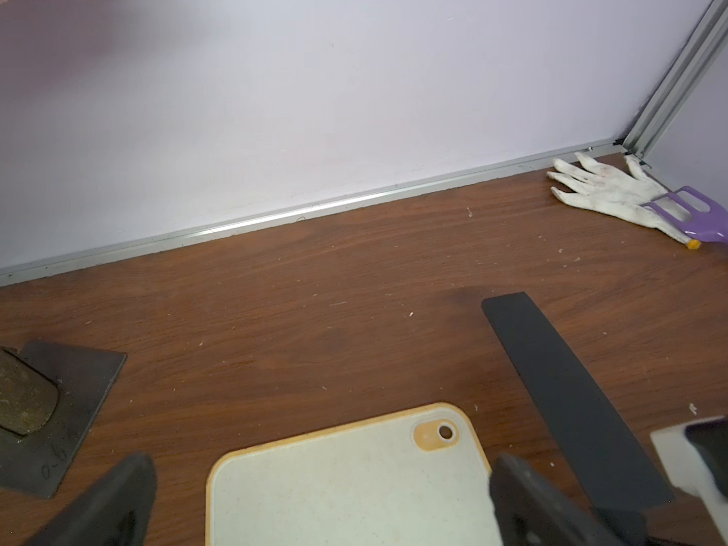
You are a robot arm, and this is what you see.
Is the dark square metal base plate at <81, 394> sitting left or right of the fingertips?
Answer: Left.
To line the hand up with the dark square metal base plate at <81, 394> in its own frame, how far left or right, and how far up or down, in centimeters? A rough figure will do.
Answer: 26 centimeters to the left, 21 centimeters down.
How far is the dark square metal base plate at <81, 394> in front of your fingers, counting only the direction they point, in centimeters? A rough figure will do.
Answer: 21 centimeters.
